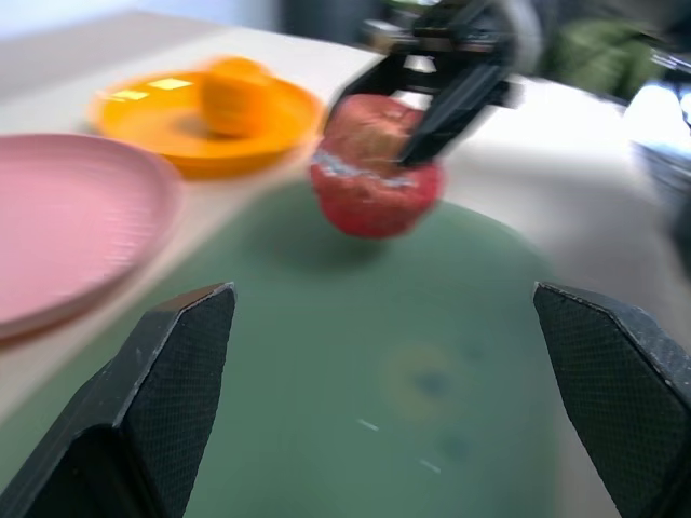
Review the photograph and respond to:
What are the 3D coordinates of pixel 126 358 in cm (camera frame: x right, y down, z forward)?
(-3.4, 1.5, 6.5)

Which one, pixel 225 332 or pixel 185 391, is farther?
pixel 225 332

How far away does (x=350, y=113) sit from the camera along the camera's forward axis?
0.236 m

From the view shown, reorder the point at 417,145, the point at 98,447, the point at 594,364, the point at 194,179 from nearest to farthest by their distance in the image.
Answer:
the point at 98,447 < the point at 594,364 < the point at 417,145 < the point at 194,179

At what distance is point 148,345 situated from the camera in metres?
0.067

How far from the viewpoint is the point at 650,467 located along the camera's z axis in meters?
0.063

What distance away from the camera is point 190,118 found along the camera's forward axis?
40.7 centimetres

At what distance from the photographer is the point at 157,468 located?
63 mm

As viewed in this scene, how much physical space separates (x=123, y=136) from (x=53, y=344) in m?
0.215

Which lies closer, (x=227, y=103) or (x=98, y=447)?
(x=98, y=447)

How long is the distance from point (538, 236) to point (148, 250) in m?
0.257

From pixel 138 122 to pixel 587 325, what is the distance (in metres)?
0.410

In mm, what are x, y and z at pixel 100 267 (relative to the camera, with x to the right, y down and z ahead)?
(-139, 4, 241)

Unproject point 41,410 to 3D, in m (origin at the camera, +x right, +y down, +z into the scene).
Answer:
(-0.127, 0.063, 0.175)

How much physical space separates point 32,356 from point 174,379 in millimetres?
176

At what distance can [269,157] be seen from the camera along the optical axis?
13.56 inches

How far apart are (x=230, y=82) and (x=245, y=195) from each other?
10.5 centimetres

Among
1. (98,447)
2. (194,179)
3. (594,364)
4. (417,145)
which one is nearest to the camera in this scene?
(98,447)

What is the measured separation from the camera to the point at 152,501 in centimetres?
6.2

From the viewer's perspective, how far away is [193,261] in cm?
25.4

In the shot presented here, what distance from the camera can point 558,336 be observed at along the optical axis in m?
0.091

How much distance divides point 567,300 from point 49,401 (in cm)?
20.1

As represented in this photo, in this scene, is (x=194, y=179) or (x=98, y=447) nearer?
(x=98, y=447)
